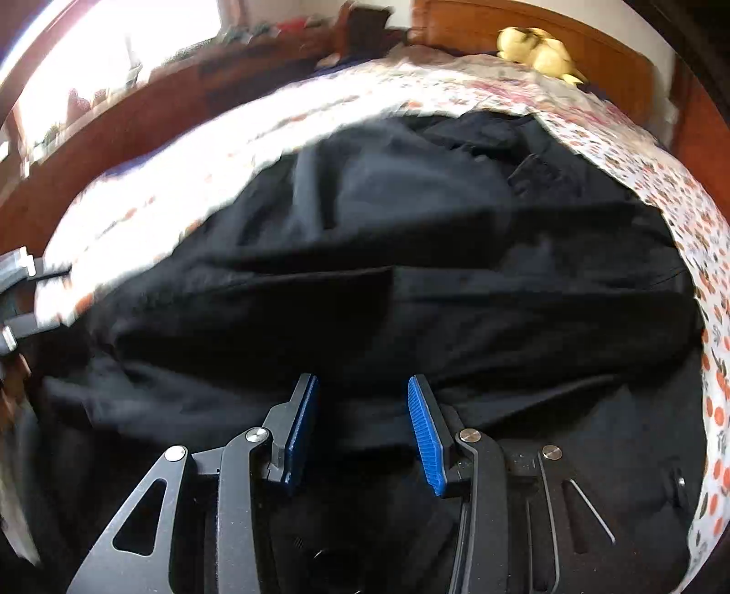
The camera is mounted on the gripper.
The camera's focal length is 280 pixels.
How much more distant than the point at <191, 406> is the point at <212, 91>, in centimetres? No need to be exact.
Taking the point at <191, 406> as the reference, the point at <212, 91> is farther away by 67 cm.
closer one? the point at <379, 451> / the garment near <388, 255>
Checking the point at <379, 451> against the garment near <388, 255>, the one with less depth is the point at <379, 451>.
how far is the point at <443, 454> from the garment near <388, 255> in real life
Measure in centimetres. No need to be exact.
The garment near <388, 255> and the point at <443, 454> are 9 cm apart.
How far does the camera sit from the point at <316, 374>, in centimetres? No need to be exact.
The distance from the camera to the point at <316, 374> is 12 cm.
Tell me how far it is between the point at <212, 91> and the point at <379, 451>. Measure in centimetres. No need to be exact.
The estimated distance from the point at <379, 451> to the point at <212, 91> is 134 cm.
